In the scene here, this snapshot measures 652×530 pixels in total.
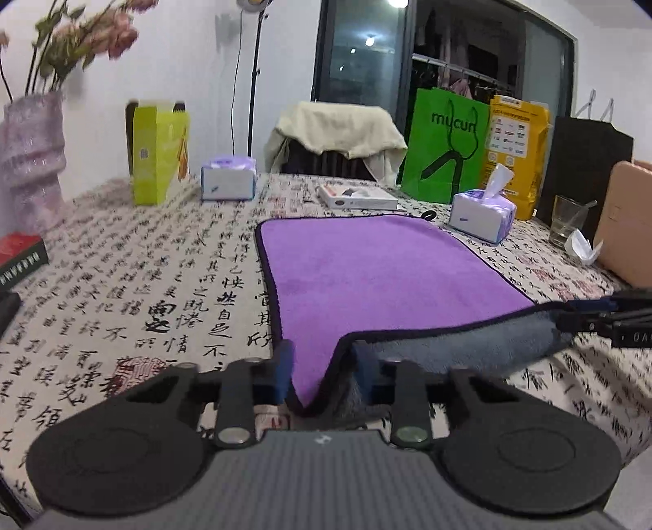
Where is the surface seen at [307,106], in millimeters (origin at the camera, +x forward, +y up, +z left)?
(1345, 815, 80)

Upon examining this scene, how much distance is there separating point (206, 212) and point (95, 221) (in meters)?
0.20

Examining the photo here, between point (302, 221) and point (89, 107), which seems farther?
point (89, 107)

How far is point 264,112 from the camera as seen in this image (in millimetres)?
1699

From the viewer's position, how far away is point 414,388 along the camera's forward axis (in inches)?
3.16

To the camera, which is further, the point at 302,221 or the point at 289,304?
the point at 302,221

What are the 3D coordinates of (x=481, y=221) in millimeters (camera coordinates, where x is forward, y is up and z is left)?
(473, 86, -273)

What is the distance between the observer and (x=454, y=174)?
0.66m

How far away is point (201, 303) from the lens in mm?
253

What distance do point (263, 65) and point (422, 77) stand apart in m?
1.88

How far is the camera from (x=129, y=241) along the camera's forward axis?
1.147 feet

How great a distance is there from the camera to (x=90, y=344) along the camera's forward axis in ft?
0.60

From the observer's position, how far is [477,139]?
61.5 centimetres

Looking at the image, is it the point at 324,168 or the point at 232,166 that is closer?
the point at 232,166

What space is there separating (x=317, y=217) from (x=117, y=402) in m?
0.42

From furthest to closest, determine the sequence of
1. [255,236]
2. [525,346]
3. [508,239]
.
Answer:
[508,239] → [255,236] → [525,346]

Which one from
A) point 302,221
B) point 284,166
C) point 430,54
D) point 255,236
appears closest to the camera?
point 255,236

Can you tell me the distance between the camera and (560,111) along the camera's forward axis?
6.221 ft

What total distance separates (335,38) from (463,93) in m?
1.40

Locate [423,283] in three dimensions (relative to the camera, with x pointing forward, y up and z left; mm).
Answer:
(315, -13, -106)

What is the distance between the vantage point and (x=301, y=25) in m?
1.53

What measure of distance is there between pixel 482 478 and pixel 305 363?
0.559 feet

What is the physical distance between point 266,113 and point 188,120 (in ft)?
4.23
